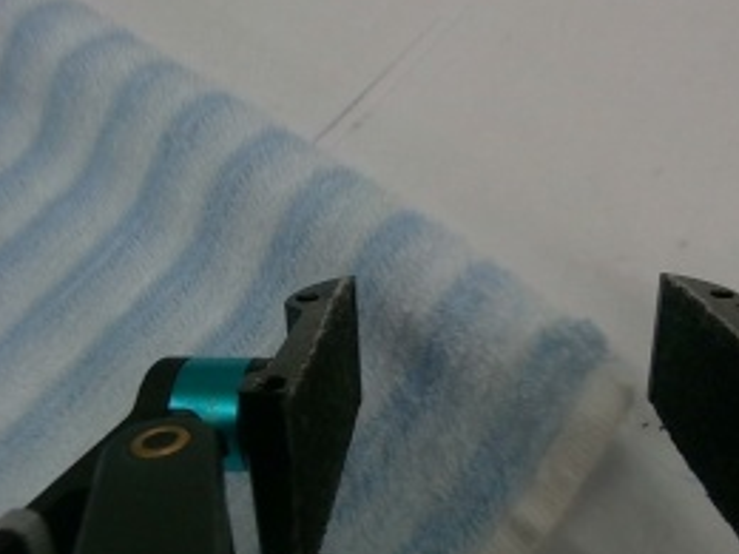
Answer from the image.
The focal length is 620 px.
Camera distance of the towel near (x=55, y=203)?
A) 12.4 inches
B) 6.4 inches
-> B)
Quick one: how much further out is the surface at (x=120, y=299) than the surface at (x=297, y=316)?
A) 0.4 inches
B) 2.2 inches
C) 1.3 inches
D) 0.8 inches
-> B)
Would the surface at (x=618, y=384) be more than 3 inches from the camera in this shot?
A) No
B) Yes
-> B)
Which sits further from the lens, the surface at (x=171, y=160) or the surface at (x=456, y=484)?
A) the surface at (x=456, y=484)
B) the surface at (x=171, y=160)
-> B)
Is the surface at (x=44, y=294) or is the surface at (x=586, y=288) the farther one from the camera?
A) the surface at (x=586, y=288)
B) the surface at (x=44, y=294)
-> B)
The surface at (x=120, y=299) from the towel near (x=55, y=203), distance?
A) 2.5 inches
B) 4.4 inches
C) 1.4 inches
-> C)
